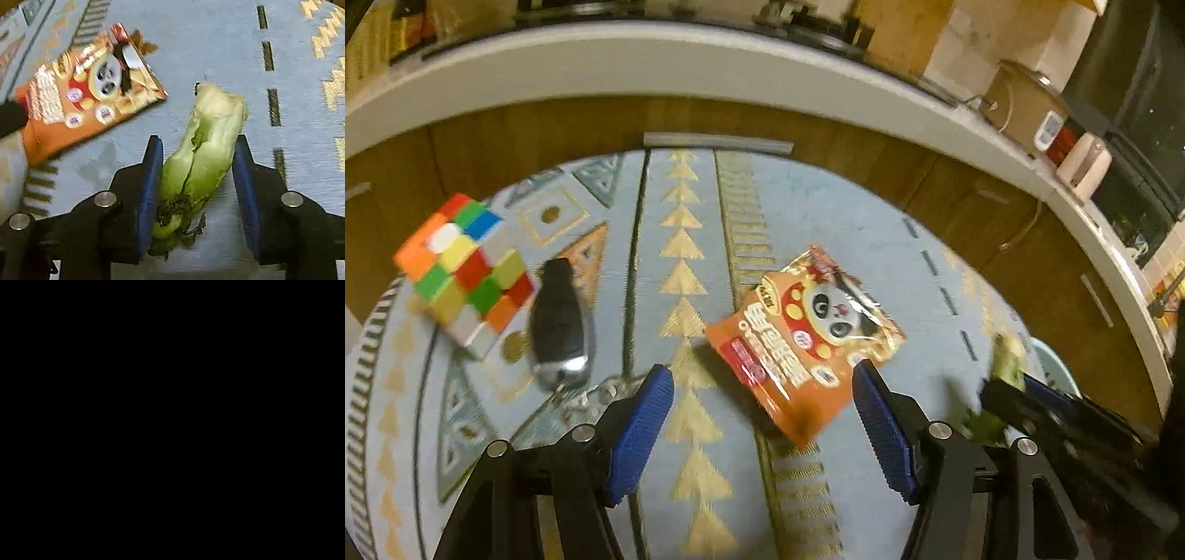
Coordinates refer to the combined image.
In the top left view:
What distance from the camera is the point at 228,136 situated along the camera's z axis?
0.13m

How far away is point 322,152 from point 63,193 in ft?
0.53

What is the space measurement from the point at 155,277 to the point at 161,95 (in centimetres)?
11.2

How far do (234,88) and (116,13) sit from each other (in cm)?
14.5

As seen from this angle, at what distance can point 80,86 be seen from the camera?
0.648 ft

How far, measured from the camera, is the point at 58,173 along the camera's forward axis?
0.619 feet

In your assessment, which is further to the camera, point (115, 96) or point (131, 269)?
point (115, 96)

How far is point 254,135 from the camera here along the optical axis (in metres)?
0.16

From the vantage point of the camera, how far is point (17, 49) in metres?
0.27

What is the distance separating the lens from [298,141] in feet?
0.50

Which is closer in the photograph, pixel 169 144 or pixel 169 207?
pixel 169 207

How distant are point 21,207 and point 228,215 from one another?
5.63 inches

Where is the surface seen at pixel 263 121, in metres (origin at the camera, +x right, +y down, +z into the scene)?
(0.053, -0.010, 0.164)

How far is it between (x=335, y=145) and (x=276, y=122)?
1.48 inches

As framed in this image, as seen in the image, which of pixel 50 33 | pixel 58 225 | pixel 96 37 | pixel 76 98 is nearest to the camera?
pixel 58 225

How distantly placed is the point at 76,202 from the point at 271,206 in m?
0.13

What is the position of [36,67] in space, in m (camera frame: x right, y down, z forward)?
(-0.132, -0.063, 0.248)

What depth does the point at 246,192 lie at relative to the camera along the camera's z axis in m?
0.09

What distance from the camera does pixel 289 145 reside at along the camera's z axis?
0.501ft

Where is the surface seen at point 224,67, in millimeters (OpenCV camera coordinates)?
(35, -49, 188)

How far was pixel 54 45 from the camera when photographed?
0.25m

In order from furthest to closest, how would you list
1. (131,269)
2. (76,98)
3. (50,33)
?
(50,33) > (76,98) > (131,269)

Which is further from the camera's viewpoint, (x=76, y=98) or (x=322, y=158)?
(x=76, y=98)
